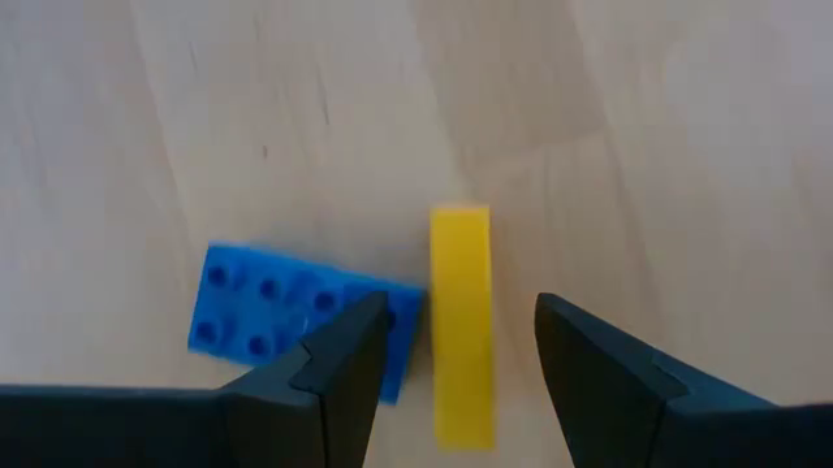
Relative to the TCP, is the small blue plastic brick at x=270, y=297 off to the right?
no
